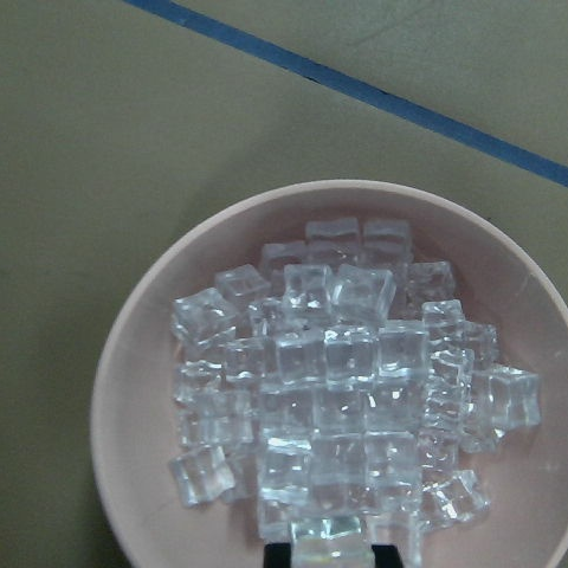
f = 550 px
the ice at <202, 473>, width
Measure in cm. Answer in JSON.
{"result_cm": 2.5}

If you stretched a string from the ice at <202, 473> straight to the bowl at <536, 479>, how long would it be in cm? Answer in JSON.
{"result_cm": 15.4}

